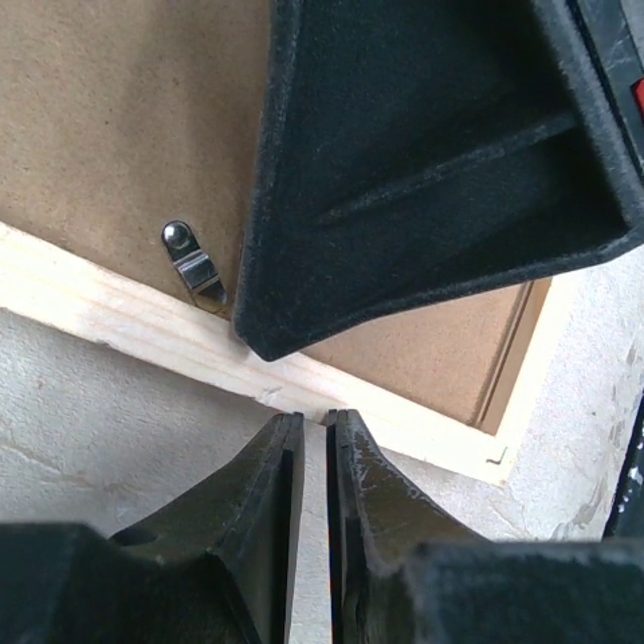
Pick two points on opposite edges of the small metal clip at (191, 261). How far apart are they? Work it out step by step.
True size ≈ 2.3 cm
Opposite edges: (169, 223), (220, 311)
Size in the image = √((220 − 169)² + (311 − 223)²) = 102 px
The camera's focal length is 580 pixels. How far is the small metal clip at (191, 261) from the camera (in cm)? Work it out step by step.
Distance = focal length × true size / size in the image = 580 × 2.3 / 102 = 13.1 cm
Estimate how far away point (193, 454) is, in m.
0.147
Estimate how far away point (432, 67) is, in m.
0.084
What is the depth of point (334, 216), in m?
0.099
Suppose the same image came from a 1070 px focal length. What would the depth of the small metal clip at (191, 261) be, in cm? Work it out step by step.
Distance = focal length × true size / size in the image = 1070 × 2.3 / 102 = 24.1 cm
